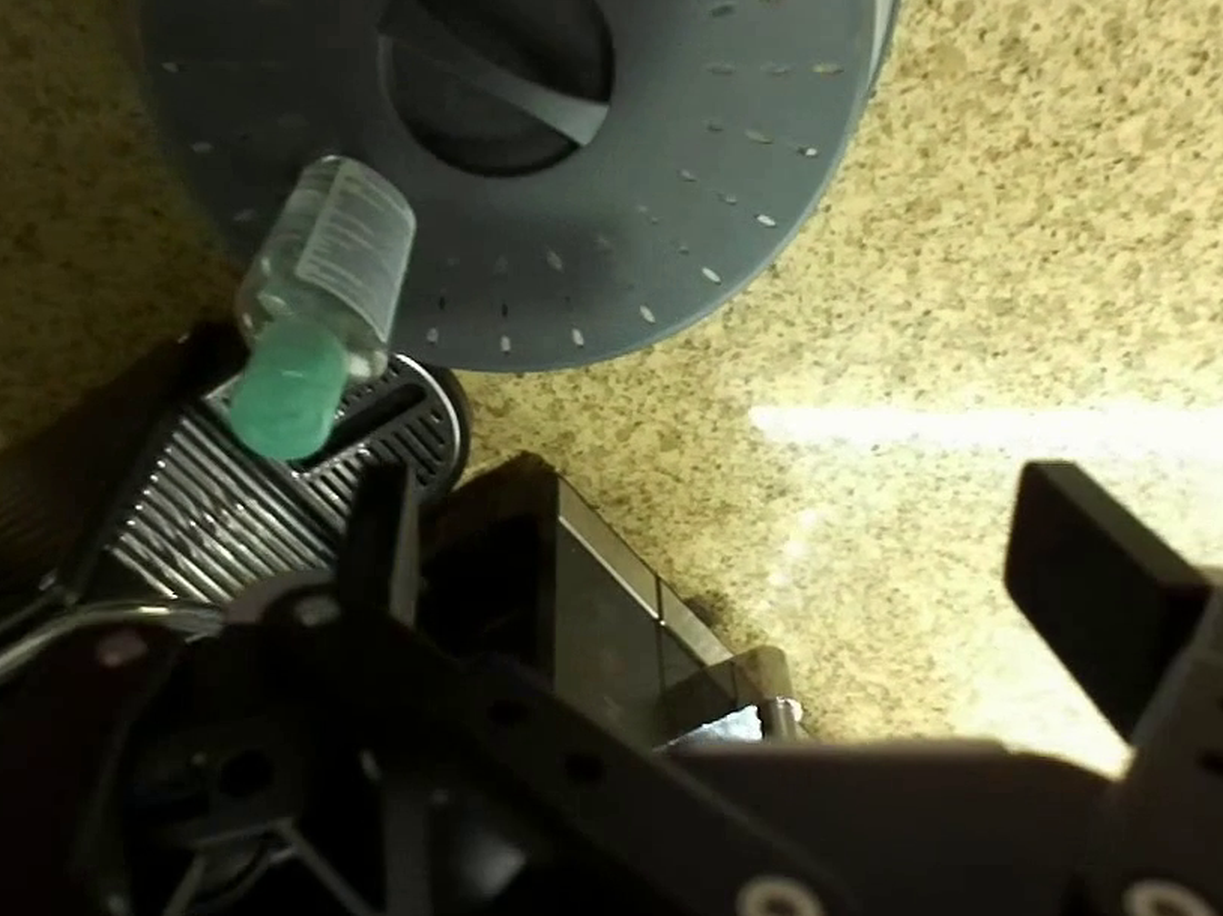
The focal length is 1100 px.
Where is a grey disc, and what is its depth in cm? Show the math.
Location: (571, 33)
Edge pixels: (155, 113), (858, 113)
Span in the image = 858 - 155 = 703 px
True span ≈ 20.4 cm
Distance from the camera = focal length × true span / span in the image = 1100 × 20.4 / 703 = 31.9 cm
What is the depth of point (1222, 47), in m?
0.382
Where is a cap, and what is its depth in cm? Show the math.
Location: (284, 401)
Edge pixels: (262, 456), (318, 324)
Span in the image = √((318 - 262)² + (456 - 324)²) = 143 px
True span ≈ 3.4 cm
Distance from the camera = focal length × true span / span in the image = 1100 × 3.4 / 143 = 26.2 cm
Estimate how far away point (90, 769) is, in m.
0.091
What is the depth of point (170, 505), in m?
0.382
